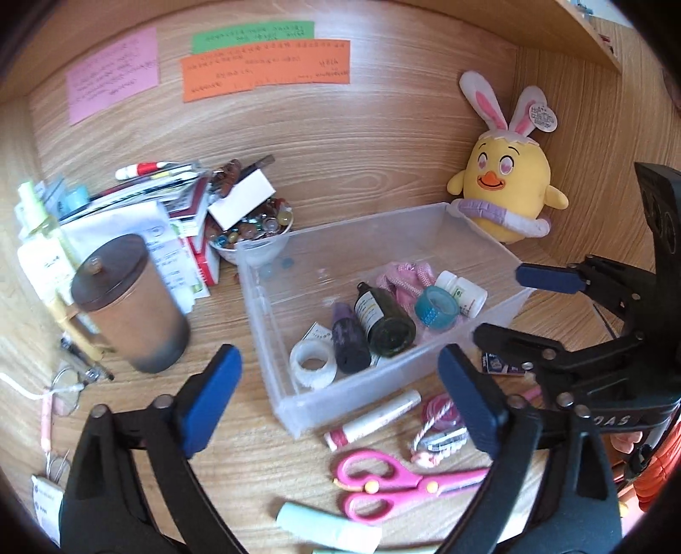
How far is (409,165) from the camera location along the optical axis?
1.250ft

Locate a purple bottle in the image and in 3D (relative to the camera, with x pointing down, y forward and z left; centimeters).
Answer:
(349, 341), at (4.9, 19.0, -0.6)

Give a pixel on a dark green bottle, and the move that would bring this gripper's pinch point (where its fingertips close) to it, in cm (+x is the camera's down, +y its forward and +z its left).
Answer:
(385,324), offset (0.3, 6.6, -3.5)

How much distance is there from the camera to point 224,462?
154 millimetres

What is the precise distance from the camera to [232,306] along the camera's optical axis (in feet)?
0.909

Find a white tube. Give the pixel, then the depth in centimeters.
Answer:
(374, 420), 17.7 centimeters

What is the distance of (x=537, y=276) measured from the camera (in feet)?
0.508

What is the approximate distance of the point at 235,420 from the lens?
183 mm

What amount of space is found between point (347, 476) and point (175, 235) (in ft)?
0.855

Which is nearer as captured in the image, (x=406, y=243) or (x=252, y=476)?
(x=252, y=476)

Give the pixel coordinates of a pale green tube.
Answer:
[327, 522]

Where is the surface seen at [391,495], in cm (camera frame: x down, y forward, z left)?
(15.7, 13.5, -3.6)

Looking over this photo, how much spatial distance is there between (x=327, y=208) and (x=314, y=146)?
0.098 metres

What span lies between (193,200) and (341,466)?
0.892ft

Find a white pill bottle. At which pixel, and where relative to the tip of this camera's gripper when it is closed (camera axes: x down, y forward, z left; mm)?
(462, 292), offset (-19, 92, -112)

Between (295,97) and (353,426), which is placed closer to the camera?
(353,426)

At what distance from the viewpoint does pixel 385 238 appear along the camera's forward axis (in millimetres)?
299

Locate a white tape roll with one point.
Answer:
[313,367]

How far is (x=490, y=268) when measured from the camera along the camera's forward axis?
0.866ft

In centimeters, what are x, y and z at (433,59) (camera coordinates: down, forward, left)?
(-31.3, 26.4, -13.5)

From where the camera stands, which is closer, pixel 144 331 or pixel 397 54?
pixel 144 331

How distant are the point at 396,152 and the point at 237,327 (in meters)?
0.325

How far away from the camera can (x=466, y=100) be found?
0.320m
